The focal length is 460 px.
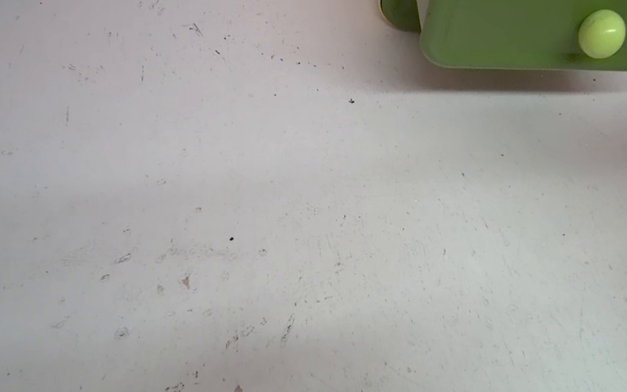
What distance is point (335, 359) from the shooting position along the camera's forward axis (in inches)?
8.95

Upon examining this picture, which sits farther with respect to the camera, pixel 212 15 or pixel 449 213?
pixel 212 15

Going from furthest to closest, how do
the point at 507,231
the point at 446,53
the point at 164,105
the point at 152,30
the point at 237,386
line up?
the point at 152,30, the point at 164,105, the point at 507,231, the point at 446,53, the point at 237,386

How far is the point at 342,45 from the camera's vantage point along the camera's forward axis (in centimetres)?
36.3

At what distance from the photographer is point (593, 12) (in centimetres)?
21.9

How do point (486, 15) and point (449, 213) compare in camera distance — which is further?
point (449, 213)

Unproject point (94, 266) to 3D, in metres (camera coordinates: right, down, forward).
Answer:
(-0.107, 0.033, 0.258)

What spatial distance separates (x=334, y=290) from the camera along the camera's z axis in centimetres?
24.7

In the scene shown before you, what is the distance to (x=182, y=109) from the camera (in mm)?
320

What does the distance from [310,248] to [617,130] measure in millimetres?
252

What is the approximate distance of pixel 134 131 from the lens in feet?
1.017

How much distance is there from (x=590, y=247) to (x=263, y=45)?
26.9 centimetres

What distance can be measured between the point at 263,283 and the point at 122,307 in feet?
0.218

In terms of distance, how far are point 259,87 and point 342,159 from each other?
3.29 inches

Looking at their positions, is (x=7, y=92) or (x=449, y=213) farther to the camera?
(x=7, y=92)

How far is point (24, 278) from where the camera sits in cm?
25.5

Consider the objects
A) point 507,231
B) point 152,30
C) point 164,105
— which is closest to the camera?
point 507,231

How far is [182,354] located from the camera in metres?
0.231

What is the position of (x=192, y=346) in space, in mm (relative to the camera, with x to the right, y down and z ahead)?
(-55, 66, 233)

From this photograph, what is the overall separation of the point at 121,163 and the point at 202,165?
0.045 meters

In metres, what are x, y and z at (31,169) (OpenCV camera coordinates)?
(-0.155, -0.015, 0.293)

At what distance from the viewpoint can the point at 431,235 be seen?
0.265m

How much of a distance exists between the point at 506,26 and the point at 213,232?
19.2 cm
